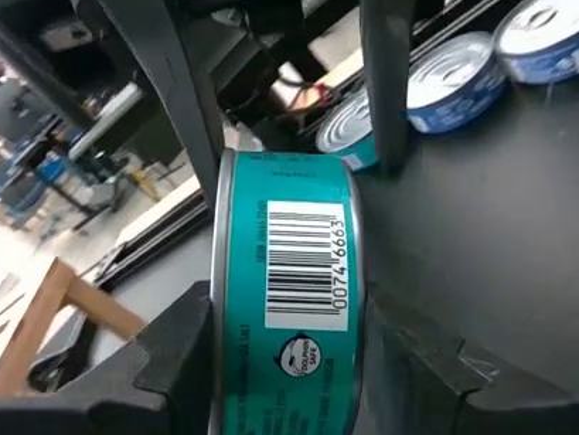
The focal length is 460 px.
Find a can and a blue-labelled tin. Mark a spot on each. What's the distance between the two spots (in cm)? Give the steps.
Can: pixel (288, 281), depth ≈ 9.1 cm
Blue-labelled tin: pixel (457, 77), depth ≈ 36.9 cm
Offset in the image plane ≈ 20.9 cm
Depth offset = 36.9 − 9.1 = 27.8 cm
Straight-line distance = √(offset in the image plane² + depth offset²) = √(20.9² + 27.8²) = 34.8 cm
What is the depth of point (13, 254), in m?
4.943
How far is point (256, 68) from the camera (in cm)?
49.0
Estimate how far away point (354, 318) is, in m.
0.091
